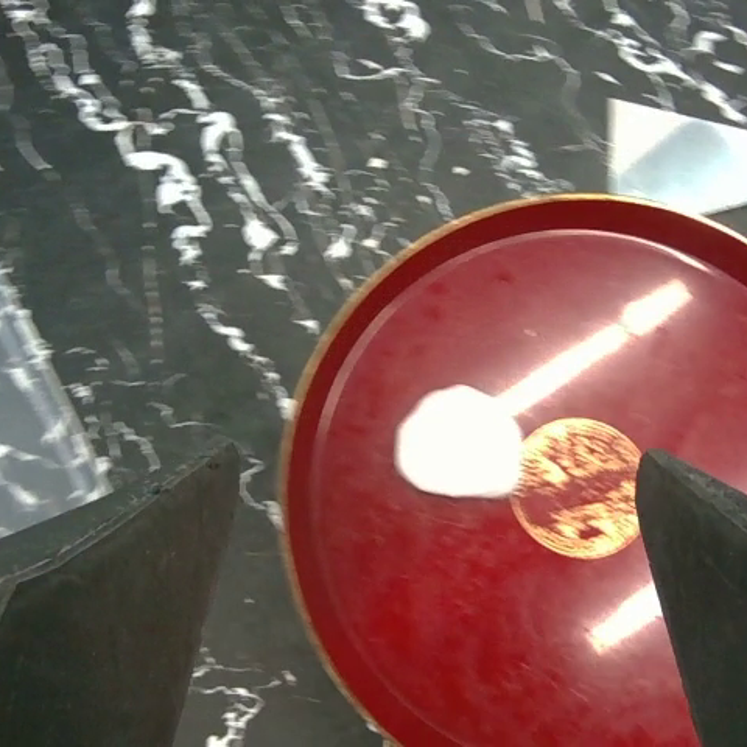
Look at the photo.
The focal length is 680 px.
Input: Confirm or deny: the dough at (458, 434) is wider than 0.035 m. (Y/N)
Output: Y
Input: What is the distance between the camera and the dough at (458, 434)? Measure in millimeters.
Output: 347 mm
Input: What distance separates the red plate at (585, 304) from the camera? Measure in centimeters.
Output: 36.4 cm
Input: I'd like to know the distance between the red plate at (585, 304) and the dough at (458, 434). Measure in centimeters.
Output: 9.9 cm
